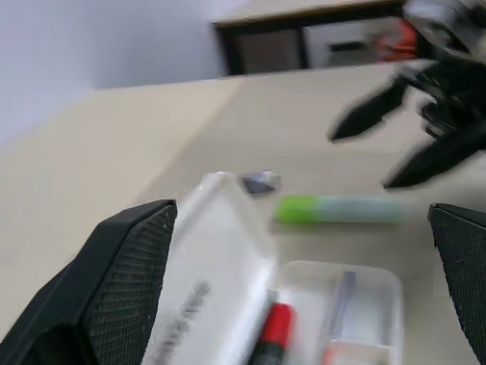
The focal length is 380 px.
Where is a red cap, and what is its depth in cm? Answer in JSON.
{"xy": [277, 325], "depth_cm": 23.9}
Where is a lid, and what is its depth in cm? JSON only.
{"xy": [222, 325], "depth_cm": 22.9}
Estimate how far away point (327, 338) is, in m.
0.231
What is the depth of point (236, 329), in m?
0.238
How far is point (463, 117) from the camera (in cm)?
25.3
